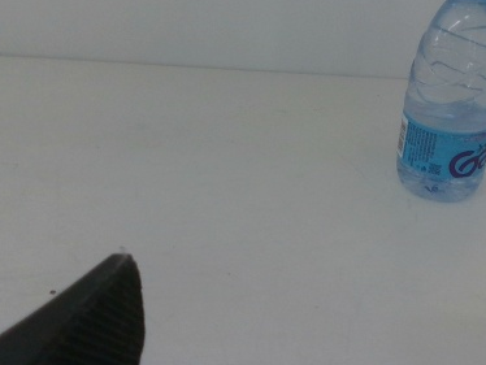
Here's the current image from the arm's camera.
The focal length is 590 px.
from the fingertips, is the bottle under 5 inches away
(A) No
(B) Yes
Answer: A
